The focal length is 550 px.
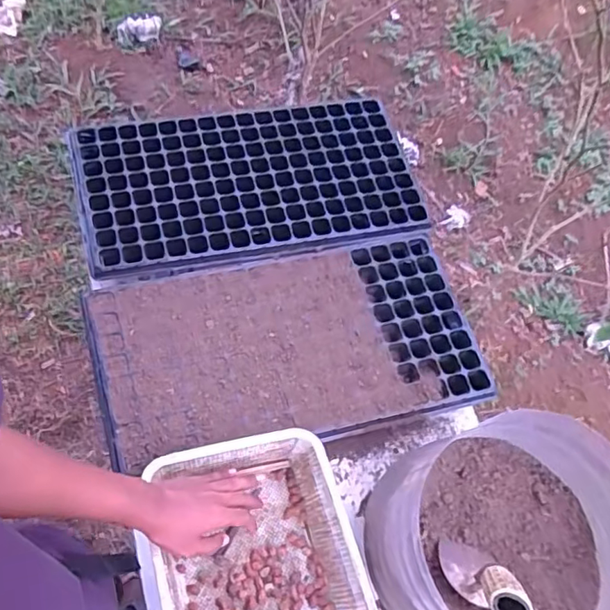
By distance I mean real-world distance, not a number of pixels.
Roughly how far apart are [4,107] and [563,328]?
1997 millimetres

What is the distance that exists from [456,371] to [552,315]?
4.010ft

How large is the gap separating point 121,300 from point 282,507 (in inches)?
13.75

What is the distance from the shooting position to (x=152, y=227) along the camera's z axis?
0.80 meters

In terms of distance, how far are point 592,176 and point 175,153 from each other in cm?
172.2

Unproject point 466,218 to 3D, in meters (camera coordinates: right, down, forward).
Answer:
(0.536, -0.277, 2.041)

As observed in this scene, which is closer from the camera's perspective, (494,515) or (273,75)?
(494,515)

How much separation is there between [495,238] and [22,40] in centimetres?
185.5

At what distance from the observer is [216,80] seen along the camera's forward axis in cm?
214.5

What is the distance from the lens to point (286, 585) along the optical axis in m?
0.63

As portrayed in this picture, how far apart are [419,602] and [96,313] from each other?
526 mm

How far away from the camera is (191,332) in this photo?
73.1cm

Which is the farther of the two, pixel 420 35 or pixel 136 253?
pixel 420 35

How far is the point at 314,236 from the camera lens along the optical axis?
85.7 centimetres

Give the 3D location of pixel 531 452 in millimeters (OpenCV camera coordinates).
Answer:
(256, 175, 662)

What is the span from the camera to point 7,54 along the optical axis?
2.02 metres

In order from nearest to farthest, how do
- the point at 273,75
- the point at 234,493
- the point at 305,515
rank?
the point at 234,493 < the point at 305,515 < the point at 273,75

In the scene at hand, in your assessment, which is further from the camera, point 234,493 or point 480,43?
point 480,43

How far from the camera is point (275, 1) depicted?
7.419ft

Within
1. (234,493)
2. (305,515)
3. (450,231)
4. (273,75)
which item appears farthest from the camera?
(273,75)

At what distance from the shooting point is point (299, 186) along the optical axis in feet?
2.96

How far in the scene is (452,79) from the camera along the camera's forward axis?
2285 mm

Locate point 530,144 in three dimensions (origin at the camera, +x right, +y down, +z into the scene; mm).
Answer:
(781, -549, 2192)
